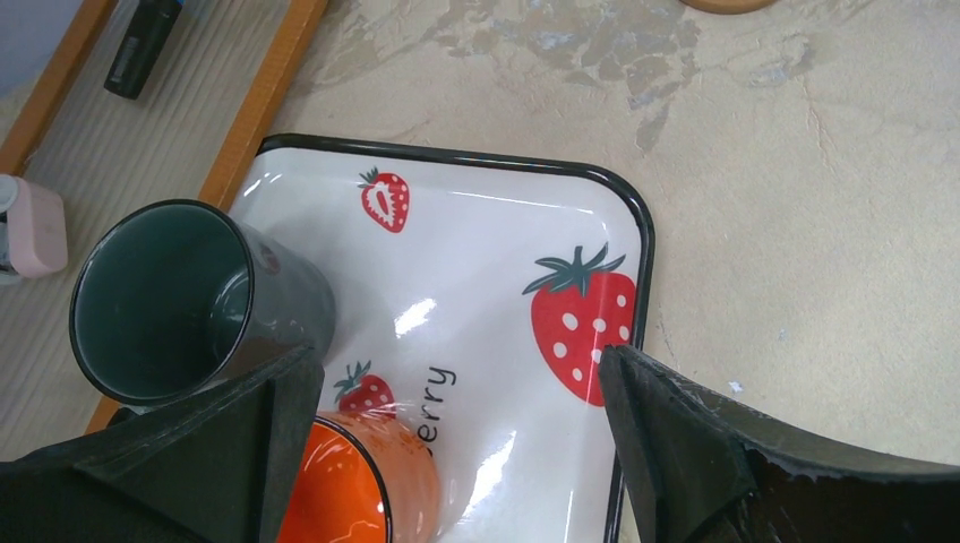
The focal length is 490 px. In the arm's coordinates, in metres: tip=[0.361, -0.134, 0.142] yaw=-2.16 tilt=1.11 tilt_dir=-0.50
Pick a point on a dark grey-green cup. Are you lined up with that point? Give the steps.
Dark grey-green cup: pixel (202, 299)
Spot straight below the gripper: (511, 382)
Offset right in the image: about -0.176 m
Offset up in the image: about 0.047 m
Image right, in the arm's axes = (cos(yaw), sin(yaw)) = (cos(-2.16), sin(-2.16)) = (-0.556, -0.831)
Image up, in the arm's axes = (-sin(yaw), cos(yaw)) = (0.831, -0.556)
Move = offset right * image right + offset up * image up = -0.176 * (-0.556, -0.831) + 0.047 * (0.831, -0.556) = (0.137, 0.120) m
New position = tip + move = (0.361, -0.134) + (0.137, 0.120) = (0.498, -0.014) m
Length of the move = sqrt(0.137^2 + 0.120^2) = 0.182 m
Lined up (within 0.02 m)? 0.182 >= 0.02, so no
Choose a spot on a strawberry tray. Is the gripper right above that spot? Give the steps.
Strawberry tray: pixel (481, 251)
Spot straight below the gripper: (511, 382)
Offset right in the image: about -0.015 m
Offset up in the image: about 0.075 m
Image right, in the arm's axes = (cos(yaw), sin(yaw)) = (cos(-2.16), sin(-2.16)) = (-0.556, -0.831)
Image up, in the arm's axes = (-sin(yaw), cos(yaw)) = (0.831, -0.556)
Move = offset right * image right + offset up * image up = -0.015 * (-0.556, -0.831) + 0.075 * (0.831, -0.556) = (0.071, -0.029) m
New position = tip + move = (0.361, -0.134) + (0.071, -0.029) = (0.432, -0.163) m
Length of the move = sqrt(0.071^2 + (-0.029)^2) = 0.077 m
Lined up (within 0.02 m)? 0.077 >= 0.02, so no
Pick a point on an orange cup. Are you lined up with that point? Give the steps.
Orange cup: pixel (351, 494)
Spot straight below the gripper: (511, 382)
Offset right in the image: about -0.086 m
Offset up in the image: about -0.058 m
Image right, in the arm's axes = (cos(yaw), sin(yaw)) = (cos(-2.16), sin(-2.16)) = (-0.556, -0.831)
Image up, in the arm's axes = (-sin(yaw), cos(yaw)) = (0.831, -0.556)
Move = offset right * image right + offset up * image up = -0.086 * (-0.556, -0.831) + (-0.058) * (0.831, -0.556) = (0.000, 0.104) m
New position = tip + move = (0.361, -0.134) + (0.000, 0.104) = (0.361, -0.030) m
Length of the move = sqrt(0.000^2 + 0.104^2) = 0.104 m
Lined up (within 0.02 m)? 0.104 >= 0.02, so no
